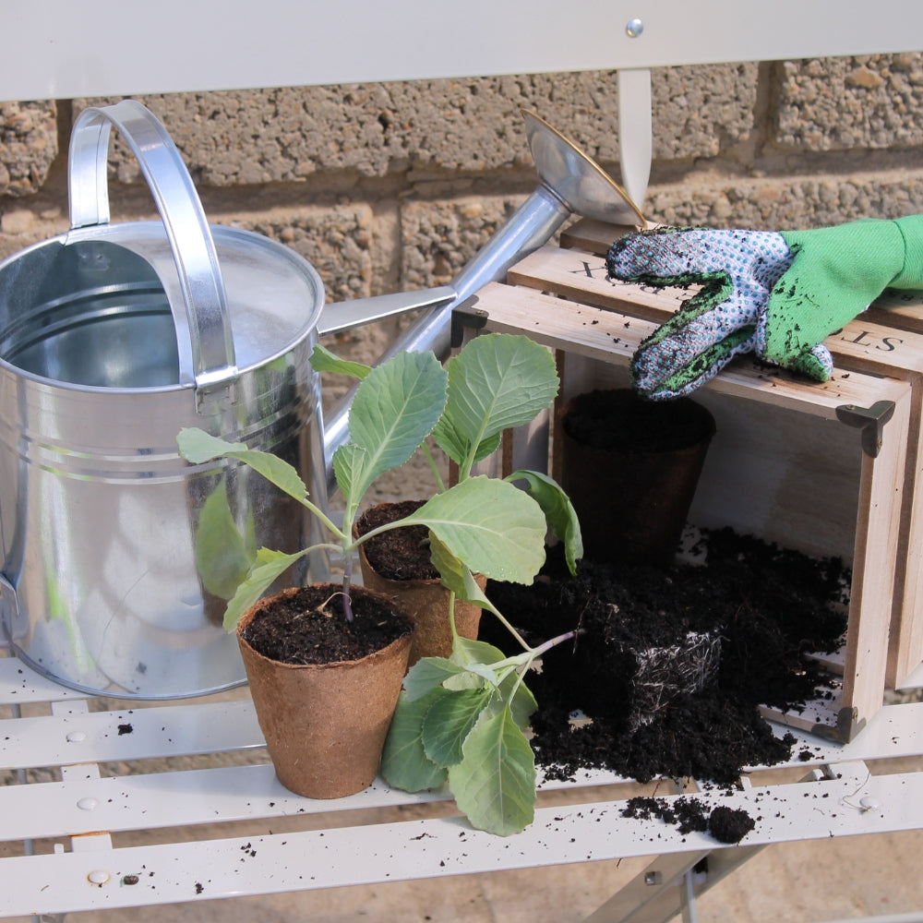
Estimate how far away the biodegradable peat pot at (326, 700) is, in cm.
139.9
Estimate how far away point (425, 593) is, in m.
1.447
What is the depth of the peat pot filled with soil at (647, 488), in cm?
159.8
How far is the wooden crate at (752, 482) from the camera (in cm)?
153.7
